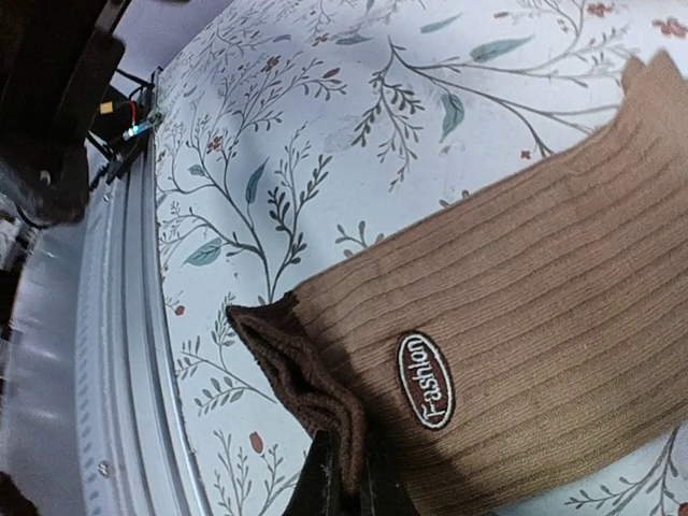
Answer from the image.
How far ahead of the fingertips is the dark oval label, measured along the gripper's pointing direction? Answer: 0.8 cm
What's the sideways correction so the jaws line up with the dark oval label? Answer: right: 1.9 cm
